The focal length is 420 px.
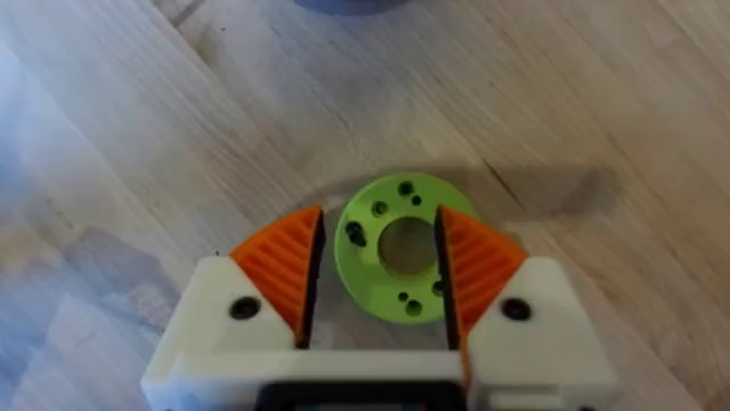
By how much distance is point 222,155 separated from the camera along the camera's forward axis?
26.5cm

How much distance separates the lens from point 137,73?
0.876 ft

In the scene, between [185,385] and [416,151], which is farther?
[416,151]

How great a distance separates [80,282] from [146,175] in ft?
0.274

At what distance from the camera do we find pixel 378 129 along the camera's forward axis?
25.9cm

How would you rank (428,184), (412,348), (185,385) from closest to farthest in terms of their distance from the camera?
(185,385)
(428,184)
(412,348)

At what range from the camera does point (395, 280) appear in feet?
0.794

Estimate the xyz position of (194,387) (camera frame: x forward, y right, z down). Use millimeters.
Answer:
(117, -49, 53)

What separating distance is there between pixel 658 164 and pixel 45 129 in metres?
0.386

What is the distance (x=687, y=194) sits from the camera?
0.250 m

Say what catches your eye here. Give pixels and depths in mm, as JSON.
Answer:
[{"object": "green disc", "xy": [397, 263], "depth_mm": 252}]

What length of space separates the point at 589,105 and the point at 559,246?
0.087 metres

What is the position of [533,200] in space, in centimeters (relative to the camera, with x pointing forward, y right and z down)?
(25.5, 10.0, 0.0)

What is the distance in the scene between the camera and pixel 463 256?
0.567ft

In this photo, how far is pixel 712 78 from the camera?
0.248 m

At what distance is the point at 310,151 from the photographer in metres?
0.262

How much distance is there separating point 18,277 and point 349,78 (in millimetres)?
253

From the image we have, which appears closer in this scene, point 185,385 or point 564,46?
point 185,385
